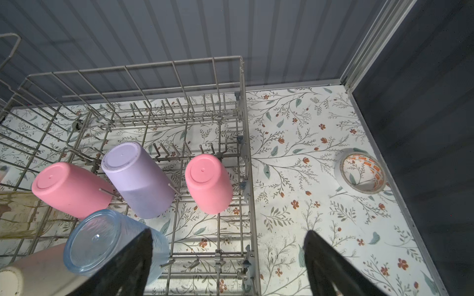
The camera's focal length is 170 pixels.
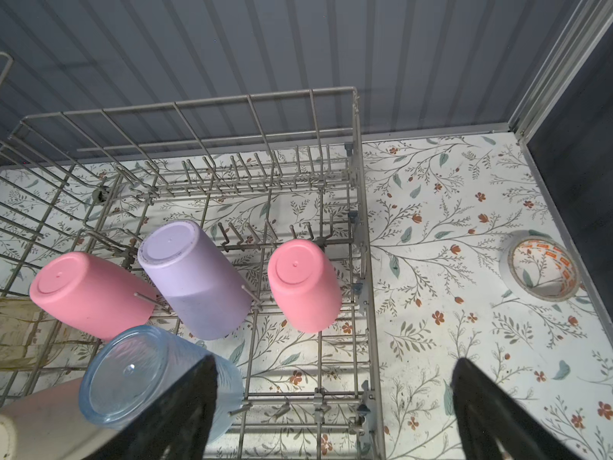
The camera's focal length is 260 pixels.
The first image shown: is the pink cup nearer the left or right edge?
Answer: Left.
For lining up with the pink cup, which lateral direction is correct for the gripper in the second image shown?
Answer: Left.
